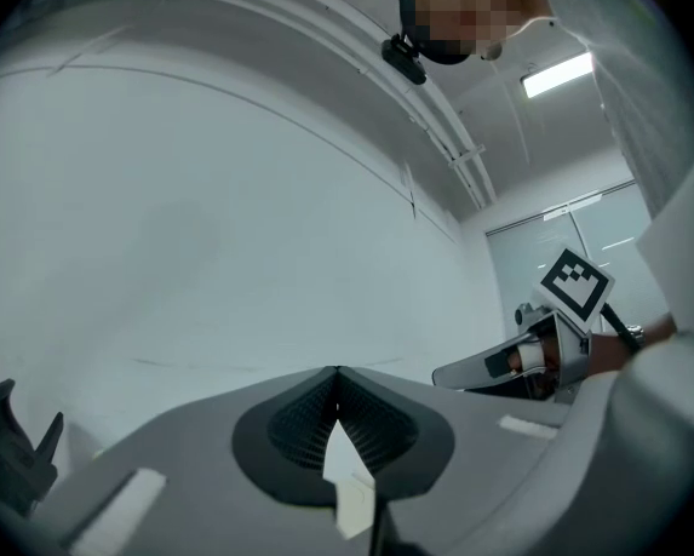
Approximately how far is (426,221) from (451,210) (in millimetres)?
1044

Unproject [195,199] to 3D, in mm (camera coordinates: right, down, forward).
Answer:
(-421, -223, 392)

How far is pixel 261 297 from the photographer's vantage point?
1.538ft

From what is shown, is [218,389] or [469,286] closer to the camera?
[218,389]

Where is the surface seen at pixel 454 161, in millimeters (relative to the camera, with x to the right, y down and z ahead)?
(1012, -1070, 1401)

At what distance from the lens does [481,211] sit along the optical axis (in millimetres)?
1992

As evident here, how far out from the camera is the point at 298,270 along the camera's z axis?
56.6cm

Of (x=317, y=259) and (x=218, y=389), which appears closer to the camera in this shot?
(x=218, y=389)

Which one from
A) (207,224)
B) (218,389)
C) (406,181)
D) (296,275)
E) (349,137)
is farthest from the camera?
(406,181)

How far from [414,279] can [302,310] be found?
2.397 ft

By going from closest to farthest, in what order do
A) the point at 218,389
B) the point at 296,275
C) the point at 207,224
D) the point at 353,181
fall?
1. the point at 218,389
2. the point at 207,224
3. the point at 296,275
4. the point at 353,181

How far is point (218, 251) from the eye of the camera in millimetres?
416

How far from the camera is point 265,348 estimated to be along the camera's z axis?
0.443 metres

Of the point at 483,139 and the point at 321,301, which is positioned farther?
the point at 483,139

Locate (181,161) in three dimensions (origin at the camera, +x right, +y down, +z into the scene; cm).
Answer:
(-49.4, -35.4, 36.7)

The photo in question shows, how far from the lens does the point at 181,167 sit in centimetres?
36.7

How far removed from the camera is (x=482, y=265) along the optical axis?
1.879 metres

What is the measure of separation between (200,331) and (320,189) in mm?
664

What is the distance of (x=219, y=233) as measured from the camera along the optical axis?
426 millimetres

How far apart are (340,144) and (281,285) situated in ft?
2.933

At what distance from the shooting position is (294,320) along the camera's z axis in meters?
0.518

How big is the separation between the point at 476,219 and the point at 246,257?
2.587 meters

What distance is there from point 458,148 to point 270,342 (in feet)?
6.659
